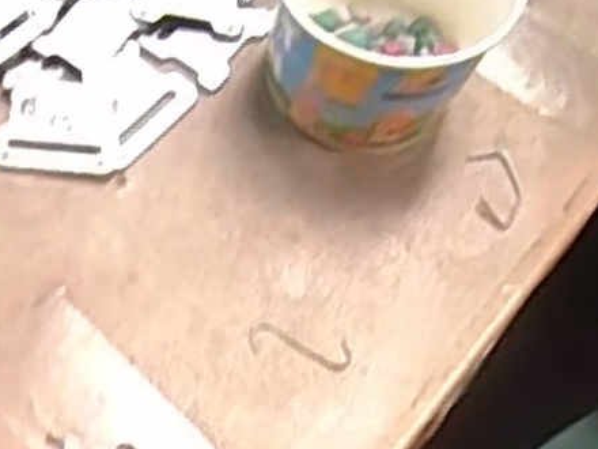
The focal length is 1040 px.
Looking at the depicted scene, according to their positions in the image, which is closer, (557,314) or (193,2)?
(193,2)

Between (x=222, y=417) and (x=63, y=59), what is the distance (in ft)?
0.538

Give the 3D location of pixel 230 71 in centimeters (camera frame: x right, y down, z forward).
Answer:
(-3.0, -6.6, 44.6)

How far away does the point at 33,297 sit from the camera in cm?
38.8

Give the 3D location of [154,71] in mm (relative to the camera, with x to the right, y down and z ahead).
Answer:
(-62, -65, 439)

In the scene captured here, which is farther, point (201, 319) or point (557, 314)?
point (557, 314)

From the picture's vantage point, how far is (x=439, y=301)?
1.367 ft

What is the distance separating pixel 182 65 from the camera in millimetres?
442

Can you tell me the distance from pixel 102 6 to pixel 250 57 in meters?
0.068

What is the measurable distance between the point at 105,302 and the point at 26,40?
0.121 m

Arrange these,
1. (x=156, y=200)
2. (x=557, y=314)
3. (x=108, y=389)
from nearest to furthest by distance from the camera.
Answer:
(x=108, y=389) < (x=156, y=200) < (x=557, y=314)

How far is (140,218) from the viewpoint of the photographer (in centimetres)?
41.0

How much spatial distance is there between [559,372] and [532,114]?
0.488 m

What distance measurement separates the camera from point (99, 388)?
374 mm

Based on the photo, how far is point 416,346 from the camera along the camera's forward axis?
406mm

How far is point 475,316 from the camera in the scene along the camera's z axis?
16.42 inches

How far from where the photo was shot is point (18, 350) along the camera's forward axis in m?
0.377

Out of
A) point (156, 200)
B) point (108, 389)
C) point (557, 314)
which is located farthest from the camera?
point (557, 314)

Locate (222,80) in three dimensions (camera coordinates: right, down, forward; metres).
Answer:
(-0.033, -0.061, 0.444)

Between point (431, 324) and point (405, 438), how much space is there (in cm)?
4.6

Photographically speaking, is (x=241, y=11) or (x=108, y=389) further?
(x=241, y=11)

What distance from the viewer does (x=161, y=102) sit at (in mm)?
434

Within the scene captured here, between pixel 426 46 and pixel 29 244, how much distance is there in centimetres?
18.9
